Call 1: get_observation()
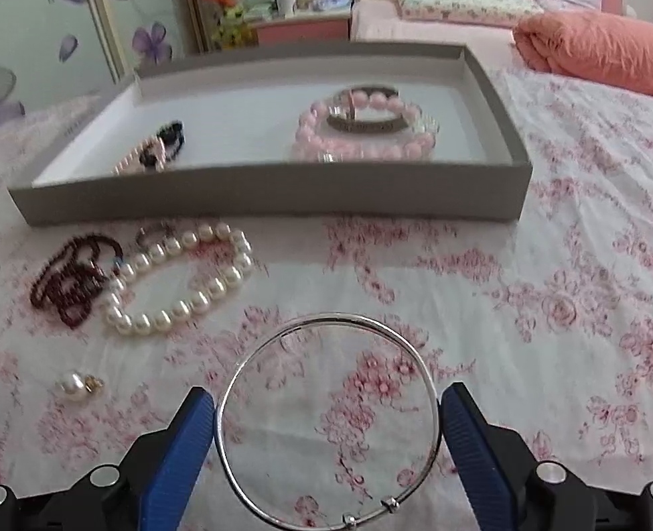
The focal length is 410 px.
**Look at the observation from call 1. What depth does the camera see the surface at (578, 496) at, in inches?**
2.4

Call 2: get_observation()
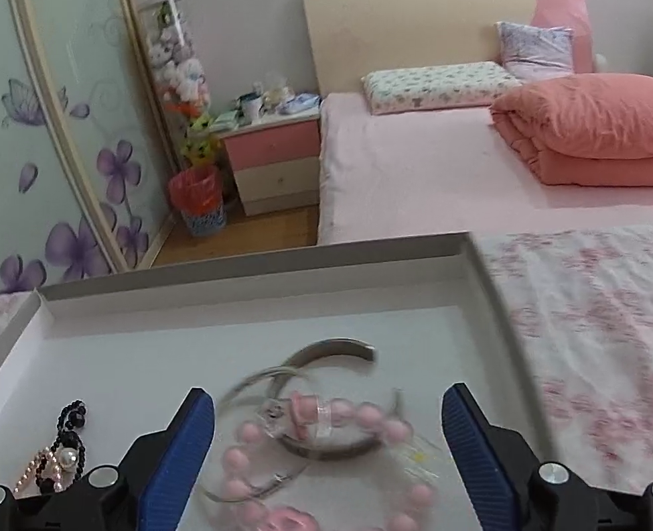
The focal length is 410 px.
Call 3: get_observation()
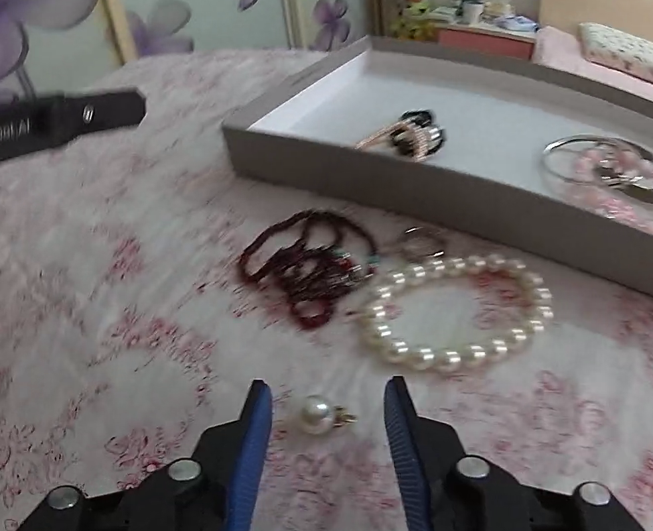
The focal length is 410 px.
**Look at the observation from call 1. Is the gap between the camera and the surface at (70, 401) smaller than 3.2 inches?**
No

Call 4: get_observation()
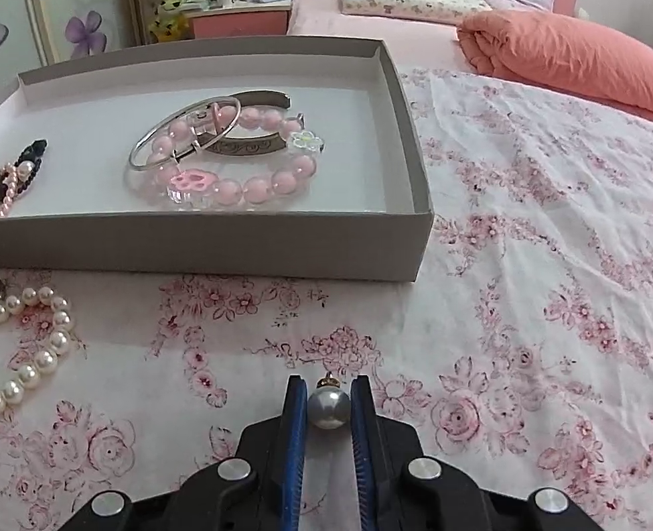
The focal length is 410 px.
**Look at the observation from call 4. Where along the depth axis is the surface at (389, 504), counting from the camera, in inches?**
2.6

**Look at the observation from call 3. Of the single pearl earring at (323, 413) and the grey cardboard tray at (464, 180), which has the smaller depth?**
single pearl earring

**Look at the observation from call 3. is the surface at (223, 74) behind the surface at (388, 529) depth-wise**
Yes

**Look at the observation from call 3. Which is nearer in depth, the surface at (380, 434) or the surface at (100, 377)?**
surface at (380, 434)

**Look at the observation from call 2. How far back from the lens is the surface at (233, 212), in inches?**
81.8

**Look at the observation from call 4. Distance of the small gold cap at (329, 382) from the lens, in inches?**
5.1

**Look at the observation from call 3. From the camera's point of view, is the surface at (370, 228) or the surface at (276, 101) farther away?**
surface at (276, 101)

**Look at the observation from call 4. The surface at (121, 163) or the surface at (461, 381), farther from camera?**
surface at (121, 163)

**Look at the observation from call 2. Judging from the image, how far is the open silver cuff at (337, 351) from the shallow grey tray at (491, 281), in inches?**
3.5

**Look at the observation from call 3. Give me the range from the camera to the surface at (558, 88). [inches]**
11.2

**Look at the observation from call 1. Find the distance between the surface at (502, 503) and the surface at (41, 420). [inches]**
7.1

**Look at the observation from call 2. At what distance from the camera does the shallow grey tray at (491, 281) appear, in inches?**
7.9

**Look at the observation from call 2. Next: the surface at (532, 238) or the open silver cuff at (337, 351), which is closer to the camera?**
open silver cuff at (337, 351)

